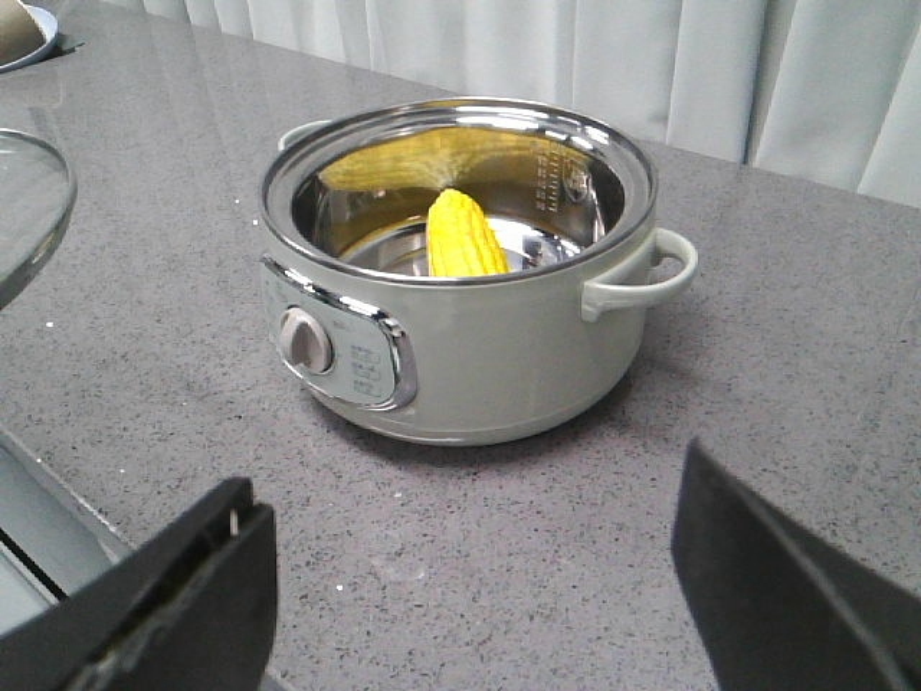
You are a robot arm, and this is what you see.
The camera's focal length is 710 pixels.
### On a mirror-reversed display of this view, which side of the corn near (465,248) would the round knob show up on, left or right?
right

### Suppose the round knob stays put and the corn is blown toward it. Would the corn drift to the right in the photo?
no

